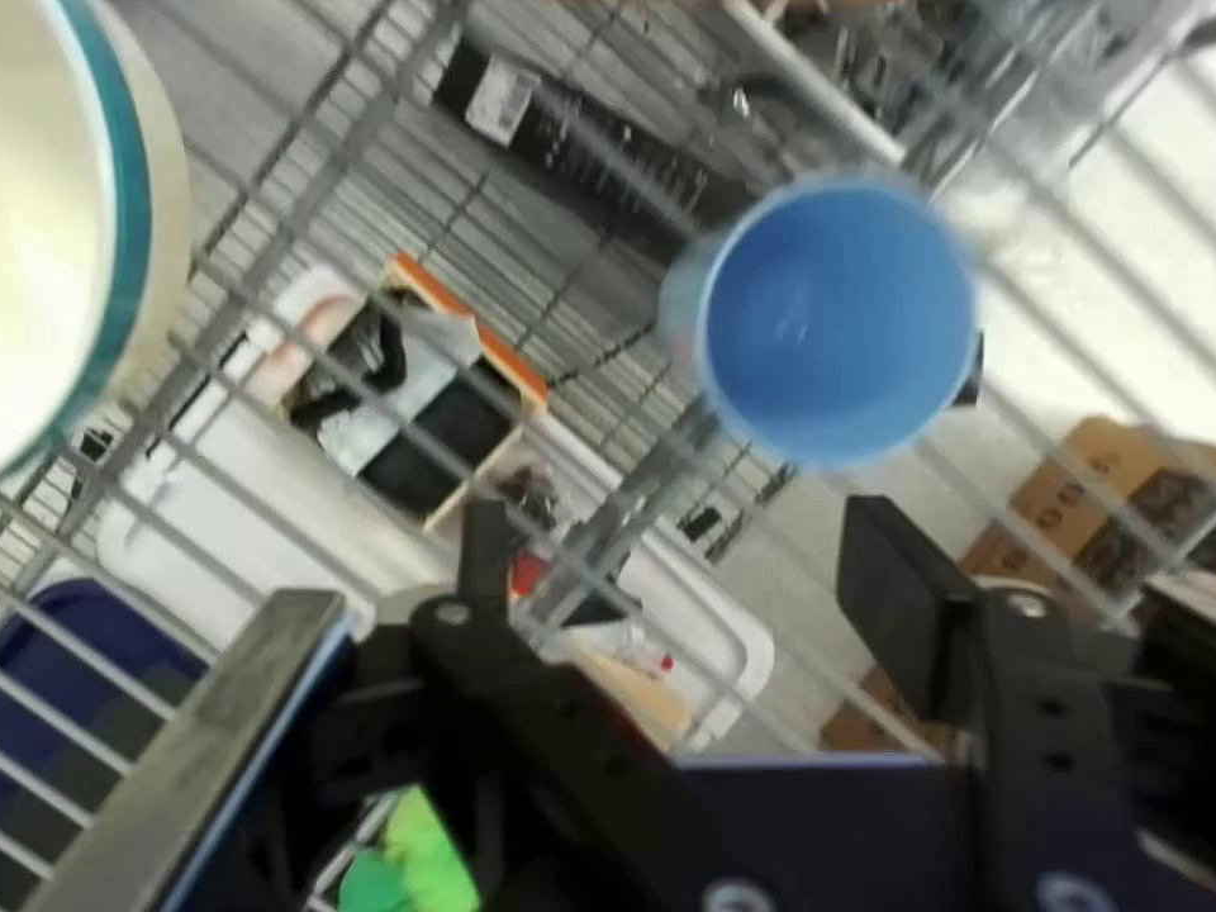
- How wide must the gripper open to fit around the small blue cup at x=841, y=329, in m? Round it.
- 0.05 m.
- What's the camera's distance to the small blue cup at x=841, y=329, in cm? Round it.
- 19 cm.
